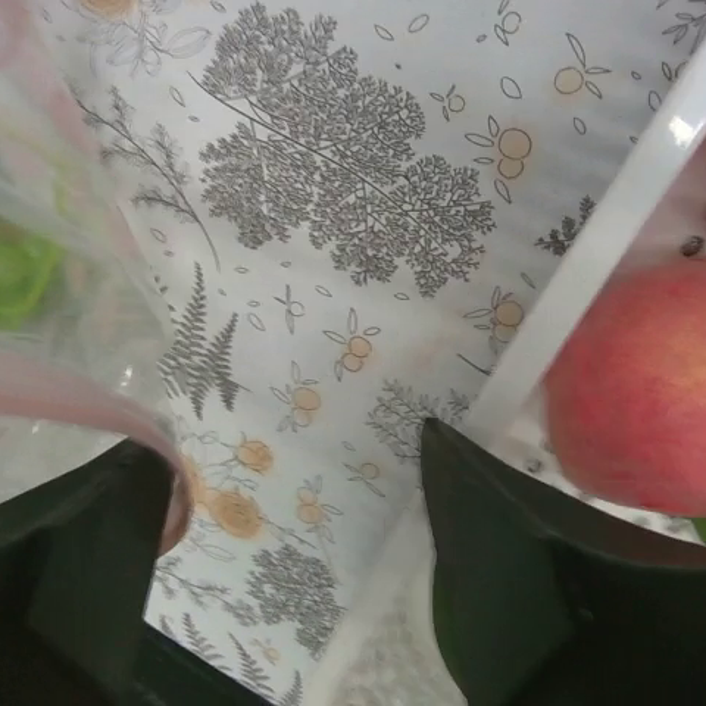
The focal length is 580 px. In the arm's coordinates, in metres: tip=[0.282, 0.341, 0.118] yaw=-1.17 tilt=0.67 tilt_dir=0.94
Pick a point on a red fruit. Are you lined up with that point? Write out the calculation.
Red fruit: pixel (661, 381)
Going straight down, the gripper lands at: (392, 338)
Gap right in the image: about 0.083 m
Gap up in the image: about 0.017 m (measured parallel to the ground, though from here the point appears below the landing spot)
Image right, in the arm's axes = (cos(yaw), sin(yaw)) = (cos(-1.17), sin(-1.17)) = (0.390, -0.921)
Image up, in the arm's axes = (-sin(yaw), cos(yaw)) = (0.921, 0.390)
Move = gap right * image right + gap up * image up = 0.083 * (0.390, -0.921) + 0.017 * (0.921, 0.390) = (0.048, -0.070) m
New position = tip + move = (0.282, 0.341) + (0.048, -0.070) = (0.330, 0.271) m
Distance to move = sqrt(0.048^2 + (-0.070)^2) = 0.085 m
Lined up (within 0.02 m)? 0.085 >= 0.02, so no
